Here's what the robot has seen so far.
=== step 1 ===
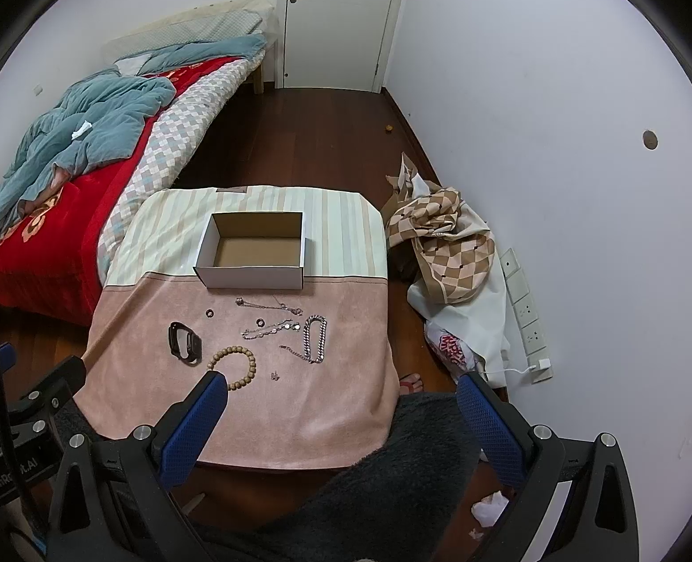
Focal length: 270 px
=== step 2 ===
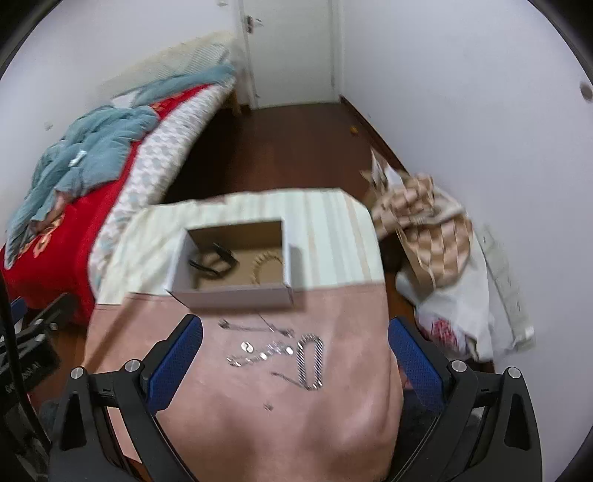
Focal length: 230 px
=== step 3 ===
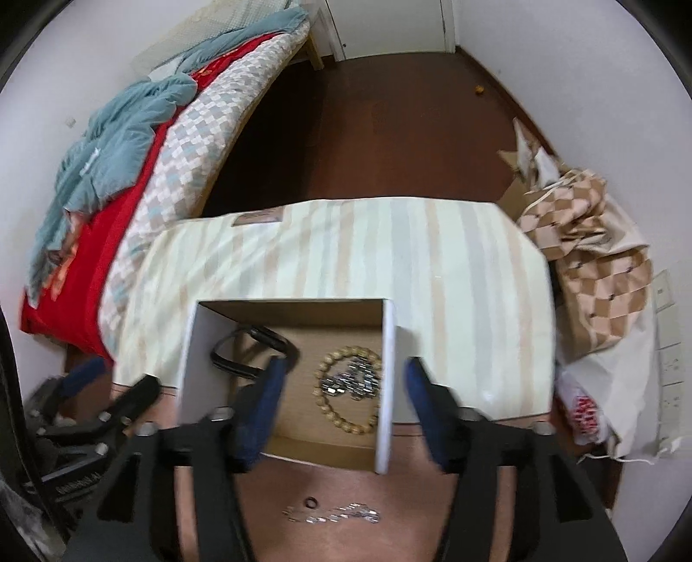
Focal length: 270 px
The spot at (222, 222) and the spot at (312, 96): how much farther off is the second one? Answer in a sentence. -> How much farther the spot at (312, 96) is than the spot at (222, 222) from the camera: 89.9 cm.
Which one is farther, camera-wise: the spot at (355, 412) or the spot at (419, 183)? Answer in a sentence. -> In this photo, of the spot at (355, 412) and the spot at (419, 183), the more distant one is the spot at (419, 183).
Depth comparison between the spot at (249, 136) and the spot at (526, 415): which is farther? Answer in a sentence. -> When the spot at (249, 136) and the spot at (526, 415) are compared by camera distance, the farther is the spot at (249, 136).
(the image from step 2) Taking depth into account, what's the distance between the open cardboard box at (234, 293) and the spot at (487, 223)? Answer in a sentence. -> The open cardboard box at (234, 293) and the spot at (487, 223) are 79.1 cm apart.
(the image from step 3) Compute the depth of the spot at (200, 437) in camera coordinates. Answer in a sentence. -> The z-distance from the camera to the spot at (200, 437) is 6.7 cm.
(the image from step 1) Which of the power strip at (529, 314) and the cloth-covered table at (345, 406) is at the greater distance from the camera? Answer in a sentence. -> For the power strip at (529, 314) versus the cloth-covered table at (345, 406), the deeper object is the power strip.
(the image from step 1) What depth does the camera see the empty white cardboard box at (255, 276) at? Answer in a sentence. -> The depth at the empty white cardboard box at (255, 276) is 41.8 cm.
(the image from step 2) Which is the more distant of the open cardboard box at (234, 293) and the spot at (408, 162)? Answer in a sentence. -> Of the two, the open cardboard box at (234, 293) and the spot at (408, 162), the farther is the spot at (408, 162).
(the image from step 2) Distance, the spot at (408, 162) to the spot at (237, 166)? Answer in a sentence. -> The segment joining the spot at (408, 162) and the spot at (237, 166) has a length of 102.1 cm.
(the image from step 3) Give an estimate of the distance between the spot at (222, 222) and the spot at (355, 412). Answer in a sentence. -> Measured point to point, the spot at (222, 222) and the spot at (355, 412) are 30.9 cm apart.
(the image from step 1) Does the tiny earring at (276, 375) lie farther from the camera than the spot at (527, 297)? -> no
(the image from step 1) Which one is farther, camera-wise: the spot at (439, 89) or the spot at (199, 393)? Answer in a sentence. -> In terms of distance to the camera, between the spot at (439, 89) and the spot at (199, 393) the larger belongs to the spot at (439, 89).
